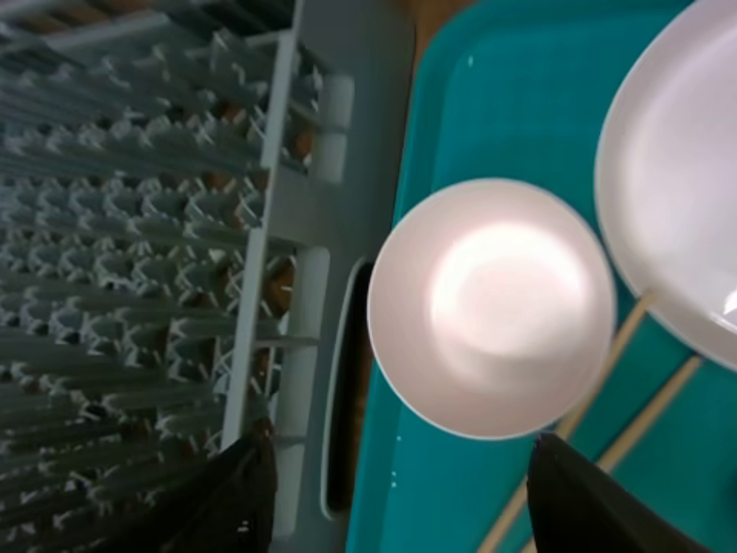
Length of the straight line joining the surface at (708,429) and the surface at (676,166)? Answer in centimetres.
Approx. 12.3 centimeters.
Depth of the surface at (676,166) from the viewer? Answer in centimetres.
Approx. 22.9 centimeters.
What distance separates the surface at (295,274) from the surface at (714,217)? Answer in centimetres.
Approx. 20.6 centimeters.
From this vantage point, how far off is the surface at (697,240)? Answer in centimetres.
Approx. 22.1 centimeters.
